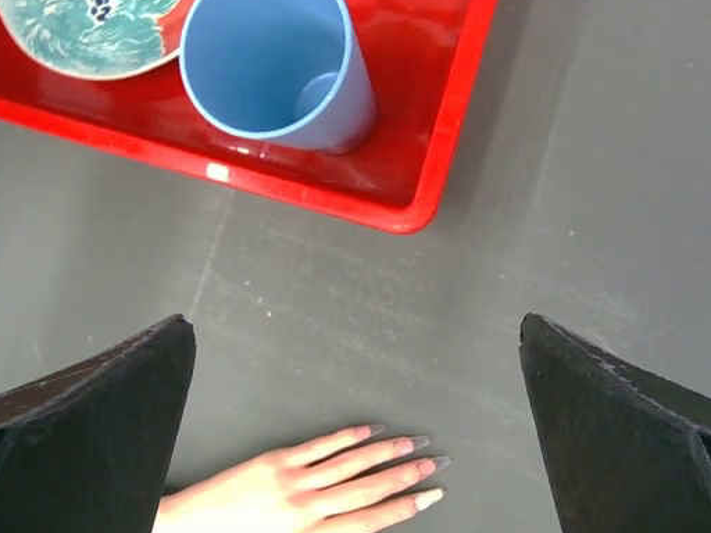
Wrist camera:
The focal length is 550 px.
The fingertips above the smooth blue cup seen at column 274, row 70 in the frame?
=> No.
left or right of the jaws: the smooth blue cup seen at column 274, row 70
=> Left.
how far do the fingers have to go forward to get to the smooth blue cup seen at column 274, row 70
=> Approximately 0.225 meters.
